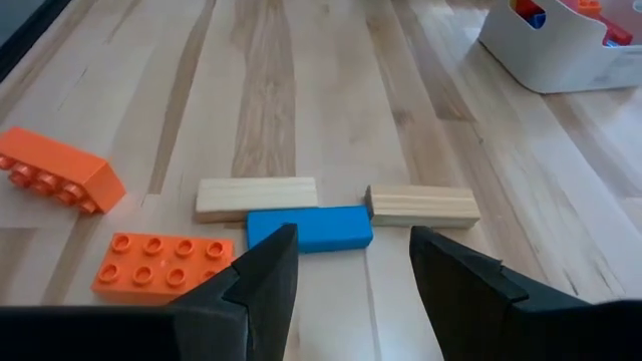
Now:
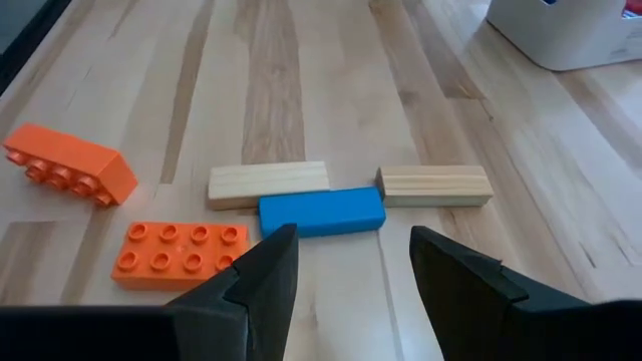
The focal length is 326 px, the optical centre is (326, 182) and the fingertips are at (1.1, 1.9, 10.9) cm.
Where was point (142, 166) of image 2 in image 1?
[130, 175]
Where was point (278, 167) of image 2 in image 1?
[268, 182]
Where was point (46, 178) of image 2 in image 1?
[31, 184]
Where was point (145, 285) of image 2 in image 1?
[126, 298]
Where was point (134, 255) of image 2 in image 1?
[116, 267]
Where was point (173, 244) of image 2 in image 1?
[156, 257]
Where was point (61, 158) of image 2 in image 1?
[47, 165]
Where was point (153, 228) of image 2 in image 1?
[138, 240]
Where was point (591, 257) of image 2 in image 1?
[574, 284]
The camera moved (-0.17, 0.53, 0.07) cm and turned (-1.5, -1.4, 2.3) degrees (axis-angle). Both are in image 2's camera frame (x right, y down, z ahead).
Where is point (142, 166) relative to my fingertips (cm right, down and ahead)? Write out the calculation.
Same point in image 1: (130, 175)
Lens distortion: small
With the camera's turn undone = (130, 175) rotated by (1.5, 1.4, -2.3) degrees = (140, 174)
Shift in y = 174 - 166 = 8 px, too small to triangulate
Depth by eye ≈ 22.2 cm
Right of the camera ≈ -12.7 cm
Down from the camera ≈ -1.1 cm
Offset = (right, down, depth) - fingertips = (-12.7, -1.1, 22.2) - (1.1, 1.9, 10.9) = (-13.8, -3.0, 11.3) cm
Would closing now pinch that exact spot? no
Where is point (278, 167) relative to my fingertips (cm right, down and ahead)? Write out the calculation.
Same point in image 1: (268, 182)
Lens distortion: small
With the camera's turn undone = (268, 182) rotated by (1.5, 1.4, -2.3) degrees = (276, 176)
Shift in y = 176 - 167 = 9 px, too small to triangulate
Depth by eye ≈ 21.3 cm
Right of the camera = (x - centre x) × depth / focal length = (278 - 326) × 21.3 / 326 = -3.1 cm
Down from the camera = (y - centre y) × depth / focal length = (167 - 182) × 21.3 / 326 = -1.0 cm
Offset = (right, down, depth) - fingertips = (-3.1, -1.0, 21.3) - (1.1, 1.9, 10.9) = (-4.2, -2.9, 10.4) cm
Would closing now pinch that exact spot? no
